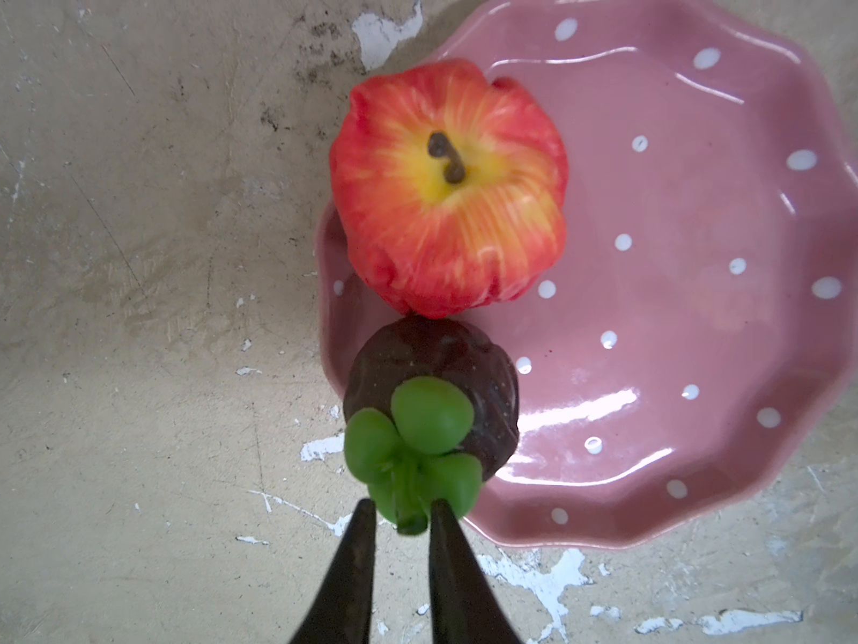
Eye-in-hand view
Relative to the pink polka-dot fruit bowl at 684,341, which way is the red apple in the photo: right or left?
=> Left.
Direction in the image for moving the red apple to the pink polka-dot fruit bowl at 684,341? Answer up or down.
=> Down.
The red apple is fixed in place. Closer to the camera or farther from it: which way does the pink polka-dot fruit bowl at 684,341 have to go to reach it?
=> Closer.
